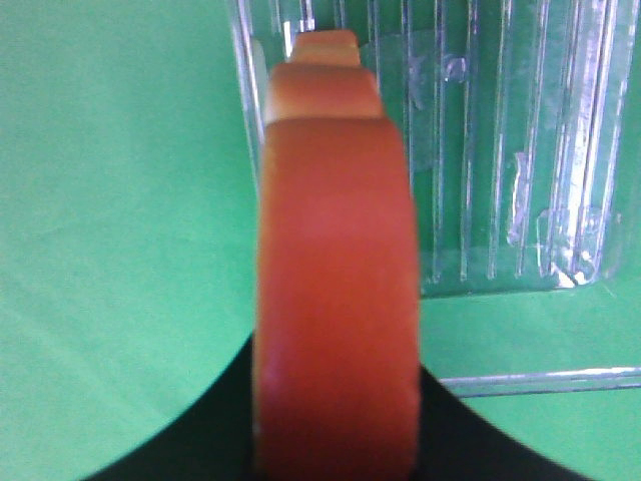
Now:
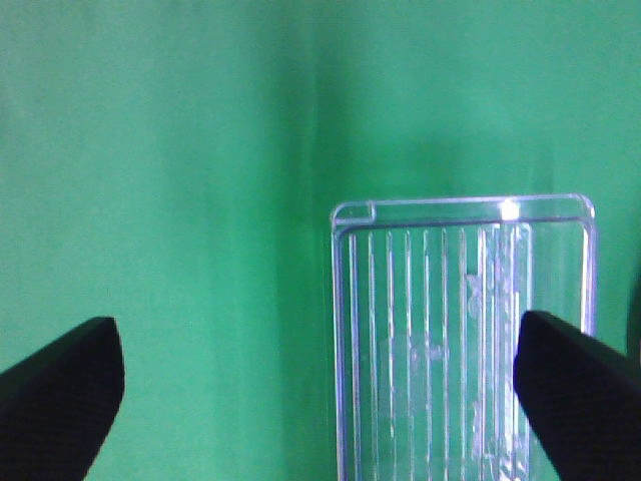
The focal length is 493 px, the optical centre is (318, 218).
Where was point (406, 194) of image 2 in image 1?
out of view
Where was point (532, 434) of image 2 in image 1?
[613, 207]
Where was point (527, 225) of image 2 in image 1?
out of view
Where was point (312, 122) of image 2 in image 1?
out of view
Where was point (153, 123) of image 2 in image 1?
out of view
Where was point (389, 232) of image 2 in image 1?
out of view
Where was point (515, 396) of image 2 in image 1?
[592, 143]
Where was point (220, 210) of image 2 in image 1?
out of view
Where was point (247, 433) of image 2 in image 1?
[155, 199]
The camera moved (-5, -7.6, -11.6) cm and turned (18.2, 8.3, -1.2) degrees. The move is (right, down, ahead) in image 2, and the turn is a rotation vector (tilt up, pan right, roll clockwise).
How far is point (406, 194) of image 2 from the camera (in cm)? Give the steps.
Match in image 1: out of view, so can't triangulate
Estimated depth: about 29.1 cm
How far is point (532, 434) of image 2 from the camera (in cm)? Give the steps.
Match in image 1: (613, 207)
Lens distortion: small
Corrected for the turn = (613, 207) rotated by (-18.2, -8.3, 1.2) degrees = (532, 369)
Disparity in y = 369 - 434 = -65 px
Pixels from centre = 369 - 218 = 151 px
Depth = (focal length * move down - pixels from centre * move ahead) / disparity = (493 * (-7.6) - 151 * (-11.6)) / (-65) = (-3746.8 - (-1751.6)) / (-65) = -1995.2 / (-65) = 30.7 cm
